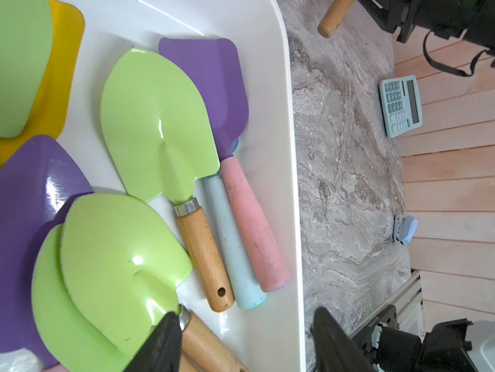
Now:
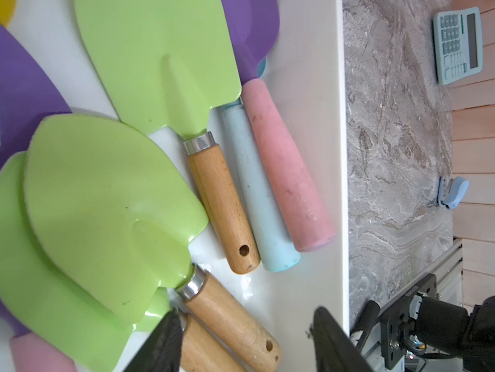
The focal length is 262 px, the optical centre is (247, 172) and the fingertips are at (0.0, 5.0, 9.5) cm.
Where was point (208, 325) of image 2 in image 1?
[192, 357]
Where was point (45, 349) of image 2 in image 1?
out of view
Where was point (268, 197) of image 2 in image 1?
[240, 248]
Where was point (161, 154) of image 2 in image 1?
[157, 218]
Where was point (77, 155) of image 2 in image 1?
[97, 223]
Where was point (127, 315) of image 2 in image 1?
[128, 349]
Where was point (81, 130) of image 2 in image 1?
[100, 205]
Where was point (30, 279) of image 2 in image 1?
[61, 321]
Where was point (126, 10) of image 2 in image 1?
[135, 115]
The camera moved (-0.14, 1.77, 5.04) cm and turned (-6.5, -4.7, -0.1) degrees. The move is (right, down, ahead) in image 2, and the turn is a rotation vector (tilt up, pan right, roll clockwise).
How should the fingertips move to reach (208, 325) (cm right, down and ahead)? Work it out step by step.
Match in image 1: (192, 357)
Lens distortion: small, but non-square pixels can throw off triangulation
Estimated depth ≈ 15.9 cm
Right of the camera ≈ -2.3 cm
Down from the camera ≈ 8.7 cm
Offset = (right, down, depth) - fingertips = (-2.3, 8.7, 15.9) - (0.0, 5.0, 9.5) = (-2.3, 3.7, 6.4) cm
Between the fingers? no
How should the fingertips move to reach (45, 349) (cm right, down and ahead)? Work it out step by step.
Match in image 1: out of view, so can't triangulate
Estimated depth ≈ 10.6 cm
Right of the camera ≈ -8.2 cm
Down from the camera ≈ 6.7 cm
Offset = (right, down, depth) - fingertips = (-8.2, 6.7, 10.6) - (0.0, 5.0, 9.5) = (-8.2, 1.7, 1.1) cm
Between the fingers? no
